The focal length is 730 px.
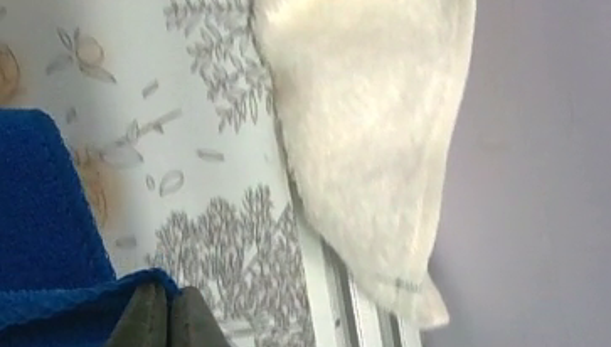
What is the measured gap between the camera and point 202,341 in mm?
107

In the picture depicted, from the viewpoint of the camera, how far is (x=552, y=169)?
0.245m

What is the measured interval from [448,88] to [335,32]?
0.038 m

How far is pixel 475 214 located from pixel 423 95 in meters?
0.065

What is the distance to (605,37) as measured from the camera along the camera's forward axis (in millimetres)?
222

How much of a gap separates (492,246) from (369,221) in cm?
6.9

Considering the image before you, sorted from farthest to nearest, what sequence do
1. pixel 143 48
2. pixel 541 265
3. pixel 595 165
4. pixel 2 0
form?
pixel 541 265 > pixel 595 165 > pixel 143 48 > pixel 2 0

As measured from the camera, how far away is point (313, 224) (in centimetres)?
23.2

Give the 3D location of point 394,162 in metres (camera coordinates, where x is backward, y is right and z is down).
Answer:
(-0.225, 0.025, -0.003)

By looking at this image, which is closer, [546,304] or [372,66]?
[372,66]

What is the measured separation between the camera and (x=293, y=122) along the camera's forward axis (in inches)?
8.81

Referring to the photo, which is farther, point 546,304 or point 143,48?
point 546,304

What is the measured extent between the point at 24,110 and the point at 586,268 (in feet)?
0.576

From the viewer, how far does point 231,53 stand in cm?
22.5

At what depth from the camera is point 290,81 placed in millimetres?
224

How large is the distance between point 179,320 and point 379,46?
0.136m

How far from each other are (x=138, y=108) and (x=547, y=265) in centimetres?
14.3

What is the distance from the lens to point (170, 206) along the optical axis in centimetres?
21.1

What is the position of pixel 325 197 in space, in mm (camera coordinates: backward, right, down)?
(-223, 5, 7)

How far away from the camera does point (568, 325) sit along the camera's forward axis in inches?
9.94

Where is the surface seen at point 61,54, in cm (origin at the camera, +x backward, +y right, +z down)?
(-19.8, -6.8, -3.3)

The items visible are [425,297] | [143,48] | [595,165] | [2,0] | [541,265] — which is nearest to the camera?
[2,0]

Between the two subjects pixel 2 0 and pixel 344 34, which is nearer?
pixel 2 0
